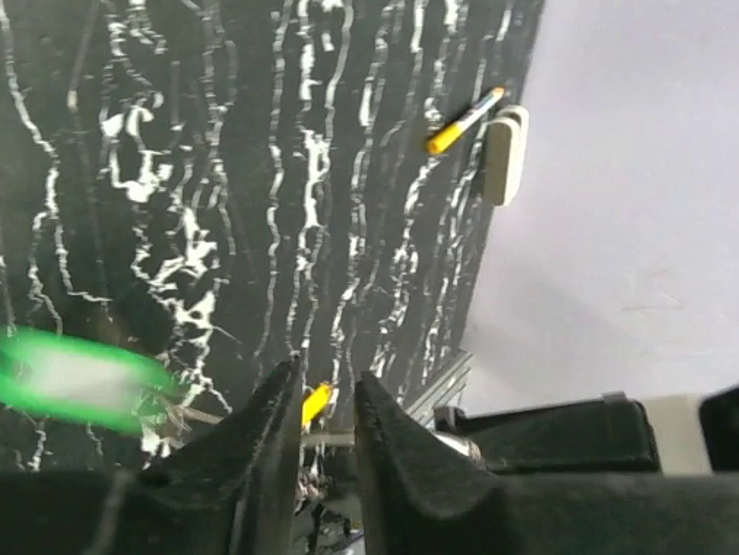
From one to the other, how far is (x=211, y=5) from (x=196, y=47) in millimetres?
19

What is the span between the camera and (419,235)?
1.762 feet

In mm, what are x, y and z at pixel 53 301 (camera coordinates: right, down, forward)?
(-126, 10, 219)

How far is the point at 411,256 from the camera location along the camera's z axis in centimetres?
53.5

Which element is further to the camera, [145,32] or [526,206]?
[526,206]

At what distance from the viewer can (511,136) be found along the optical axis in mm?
593

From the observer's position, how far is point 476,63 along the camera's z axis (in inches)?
20.41

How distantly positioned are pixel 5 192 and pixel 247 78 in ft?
0.420

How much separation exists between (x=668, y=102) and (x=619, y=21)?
0.100 m

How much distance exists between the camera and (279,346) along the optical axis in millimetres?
383

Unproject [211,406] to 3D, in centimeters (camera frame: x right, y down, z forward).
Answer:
(-9.5, 7.8, 33.5)

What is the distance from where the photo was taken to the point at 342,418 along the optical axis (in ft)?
1.703

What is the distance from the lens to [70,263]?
221 mm

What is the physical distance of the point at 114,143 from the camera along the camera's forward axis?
0.728 ft

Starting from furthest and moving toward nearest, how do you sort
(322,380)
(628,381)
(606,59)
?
(628,381), (606,59), (322,380)

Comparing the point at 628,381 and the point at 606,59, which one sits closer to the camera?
the point at 606,59

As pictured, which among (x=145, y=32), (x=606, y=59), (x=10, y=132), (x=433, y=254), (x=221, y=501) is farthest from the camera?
(x=606, y=59)

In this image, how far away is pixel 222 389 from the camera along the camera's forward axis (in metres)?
0.340

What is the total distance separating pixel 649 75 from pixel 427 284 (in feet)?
1.057

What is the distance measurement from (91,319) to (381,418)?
0.587ft

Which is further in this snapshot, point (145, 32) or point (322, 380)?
point (322, 380)

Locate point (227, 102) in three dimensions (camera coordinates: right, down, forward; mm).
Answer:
(-67, -82, 269)

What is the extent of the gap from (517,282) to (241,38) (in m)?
0.575
